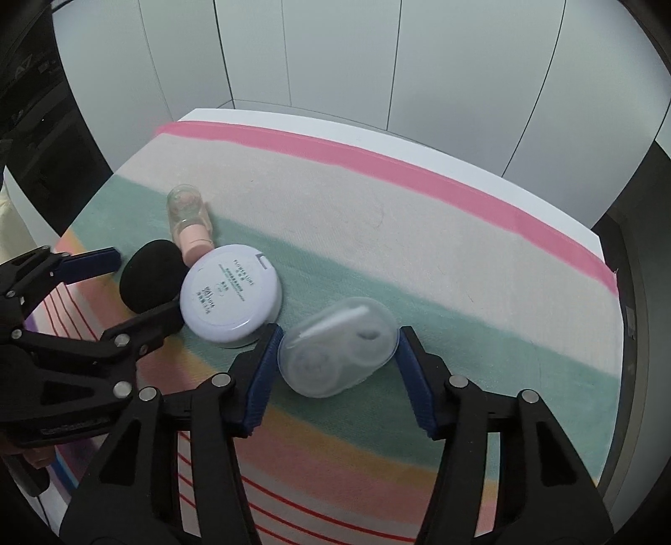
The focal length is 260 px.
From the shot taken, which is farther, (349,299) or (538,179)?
(538,179)

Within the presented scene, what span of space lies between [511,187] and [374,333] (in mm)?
193

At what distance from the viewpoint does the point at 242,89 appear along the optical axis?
1.050 m

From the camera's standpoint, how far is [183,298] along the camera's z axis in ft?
0.391

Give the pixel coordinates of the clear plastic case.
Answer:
(338, 348)

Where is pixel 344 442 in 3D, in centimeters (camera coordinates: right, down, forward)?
(0.4, 8.2, 9.9)

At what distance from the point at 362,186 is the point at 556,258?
0.168 m

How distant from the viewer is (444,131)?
76.6 cm

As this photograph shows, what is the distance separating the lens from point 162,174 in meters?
0.199

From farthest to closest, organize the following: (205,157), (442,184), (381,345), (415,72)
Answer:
(415,72) → (205,157) → (442,184) → (381,345)

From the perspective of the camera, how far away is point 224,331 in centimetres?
11.1

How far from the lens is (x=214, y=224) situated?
164mm

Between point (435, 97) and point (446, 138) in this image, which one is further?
point (446, 138)

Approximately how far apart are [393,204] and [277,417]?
148mm

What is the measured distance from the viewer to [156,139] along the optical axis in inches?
9.55

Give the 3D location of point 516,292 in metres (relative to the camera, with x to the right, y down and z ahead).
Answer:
(0.117, 0.018, 0.137)

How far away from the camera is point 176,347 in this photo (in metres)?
0.120

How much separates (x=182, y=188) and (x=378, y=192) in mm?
140
